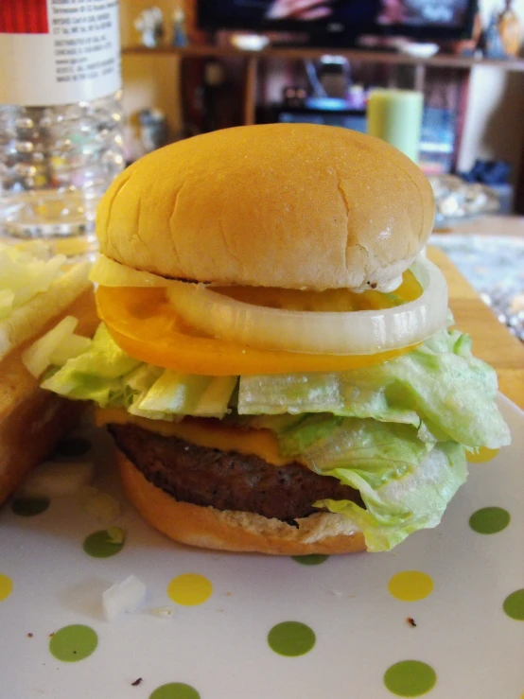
Question: What's the span of the top bun at (270, 209) along its longest direction? Tell me briefly.
Answer: The longest measurement of the top bun at (270, 209) is around 9.8 centimetres.

Question: wondering how long the yellow tomato slice at (201, 351) is
Tell me briefly.
Answer: Measured end to end, the yellow tomato slice at (201, 351) is approximately 9.3 centimetres.

Question: Tell me the distance from the viewpoint to the yellow tomato slice at (201, 351). Tell me briefly.
Answer: The depth of the yellow tomato slice at (201, 351) is 30.2 centimetres.

